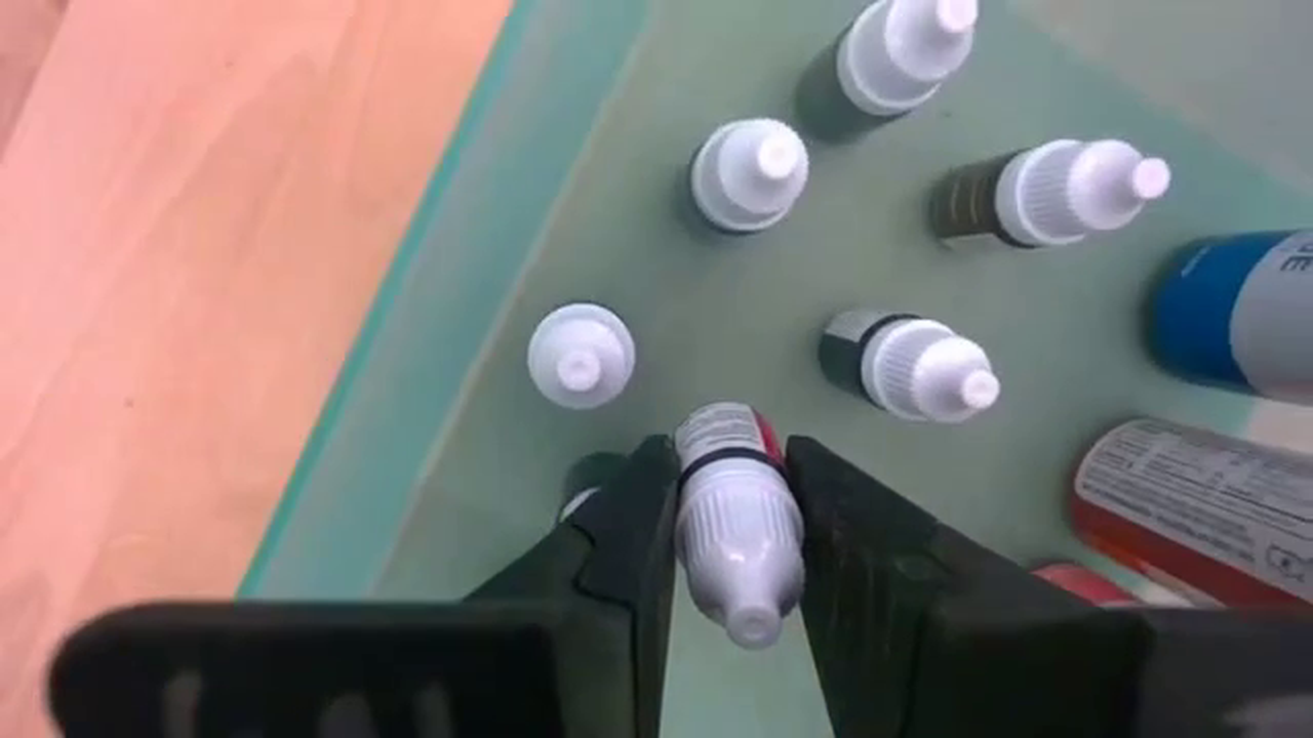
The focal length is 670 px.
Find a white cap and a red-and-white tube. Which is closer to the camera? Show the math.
White cap: pixel (733, 515), depth ≈ 8.4 cm
Red-and-white tube: pixel (1190, 493), depth ≈ 12.8 cm
Comparison: 8.4 < 12.8
Closer to the camera: white cap
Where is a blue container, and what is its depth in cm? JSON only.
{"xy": [1231, 308], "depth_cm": 13.3}
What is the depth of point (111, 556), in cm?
13.9
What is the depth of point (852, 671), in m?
0.07
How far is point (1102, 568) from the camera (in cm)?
16.0
